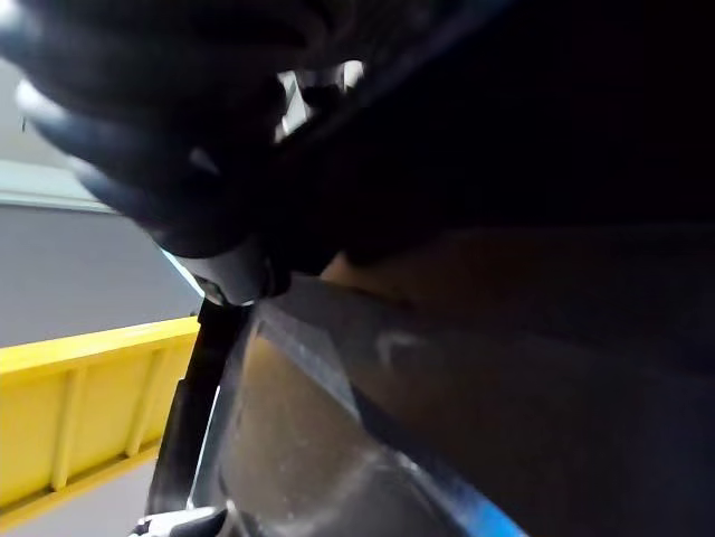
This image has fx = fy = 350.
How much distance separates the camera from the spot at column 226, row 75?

8.3 cm

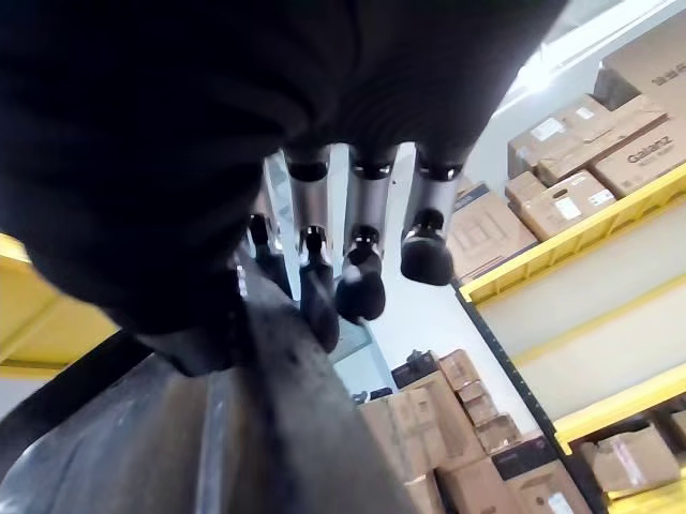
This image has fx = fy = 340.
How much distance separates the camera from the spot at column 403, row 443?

119.4 cm

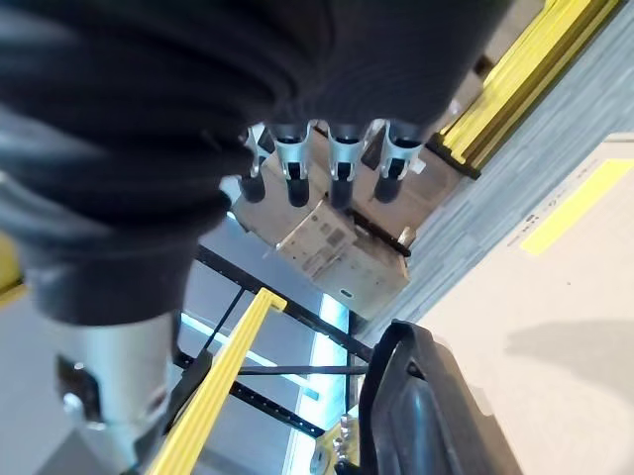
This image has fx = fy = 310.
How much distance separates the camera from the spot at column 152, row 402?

14.1 cm

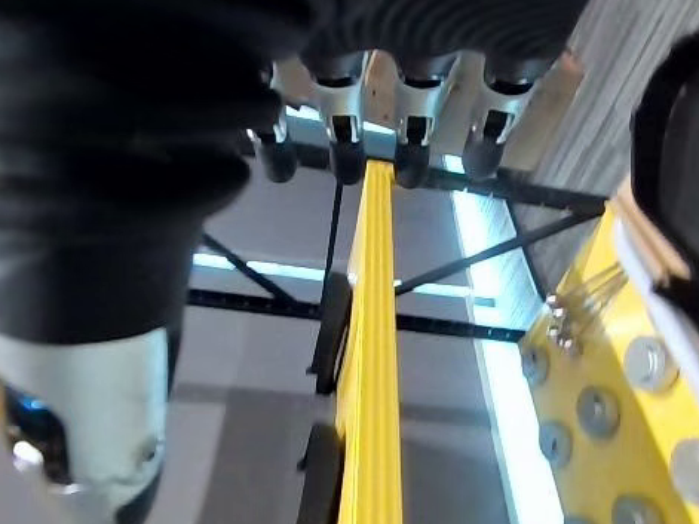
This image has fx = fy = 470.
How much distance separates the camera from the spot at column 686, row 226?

31.1 cm

